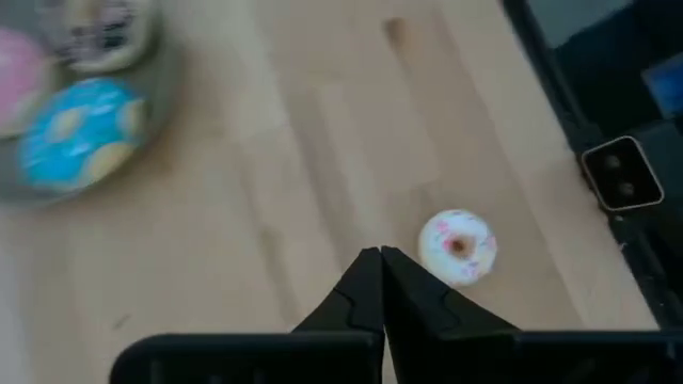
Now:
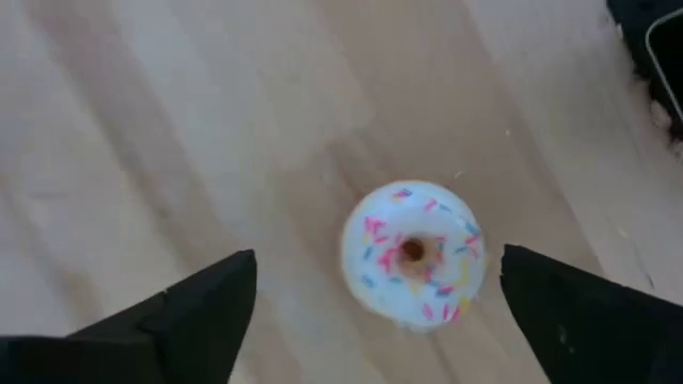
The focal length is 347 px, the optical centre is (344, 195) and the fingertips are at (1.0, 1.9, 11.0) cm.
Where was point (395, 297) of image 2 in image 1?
[448, 265]
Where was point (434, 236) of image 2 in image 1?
[471, 236]
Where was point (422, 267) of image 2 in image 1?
[462, 253]
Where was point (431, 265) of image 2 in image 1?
[467, 252]
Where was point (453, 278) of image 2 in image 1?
[478, 258]
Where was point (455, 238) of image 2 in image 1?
[481, 237]
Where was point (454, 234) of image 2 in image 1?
[481, 235]
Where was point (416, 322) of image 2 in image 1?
[461, 277]
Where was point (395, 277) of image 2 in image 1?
[450, 256]
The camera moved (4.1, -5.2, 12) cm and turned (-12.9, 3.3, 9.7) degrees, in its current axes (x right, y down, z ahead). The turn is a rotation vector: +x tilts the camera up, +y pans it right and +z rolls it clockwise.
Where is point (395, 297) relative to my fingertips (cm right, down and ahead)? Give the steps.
Same point in image 1: (448, 265)
Lens distortion: small
Without the rotation = (448, 265) rotated by (12.9, -3.3, -9.7) degrees = (429, 170)
Parallax in y = 170 - 297 = -127 px
Pixels from centre = 170 - 195 = -25 px
Depth = (focal length × move down - pixels from centre × move ahead) / parallax = (347 × (-5.2) - (-25) × 12) / (-127) = (-1804.4 - (-300)) / (-127) = -1504.4 / (-127) = 11.8 cm
Right of the camera = (x - centre x) × depth / focal length = (395 - 344) × 11.8 / 347 = 1.7 cm
Down from the camera = (y - centre y) × depth / focal length = (297 - 195) × 11.8 / 347 = 3.5 cm
From the fingertips = (right, down, depth) - fingertips = (1.7, 3.5, 11.8) - (1.0, 1.9, 11.0) = (0.7, 1.6, 0.8) cm
Would closing now pinch that exact spot? maybe
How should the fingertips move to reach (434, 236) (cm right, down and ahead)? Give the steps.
Same point in image 1: (471, 236)
Lens distortion: small
Without the rotation = (471, 236) rotated by (12.9, -3.3, -9.7) degrees = (448, 138)
Parallax in y = 138 - 236 = -98 px
Pixels from centre = 138 - 195 = -57 px
Depth = (focal length × move down - pixels from centre × move ahead) / parallax = (347 × (-5.2) - (-57) × 12) / (-98) = (-1804.4 - (-684)) / (-98) = -1120.4 / (-98) = 11.4 cm
Right of the camera = (x - centre x) × depth / focal length = (434 - 344) × 11.4 / 347 = 3.0 cm
Down from the camera = (y - centre y) × depth / focal length = (236 - 195) × 11.4 / 347 = 1.3 cm
From the fingertips = (right, down, depth) - fingertips = (3.0, 1.3, 11.4) - (1.0, 1.9, 11.0) = (2.0, -0.6, 0.4) cm
Would closing now pinch that exact spot? maybe
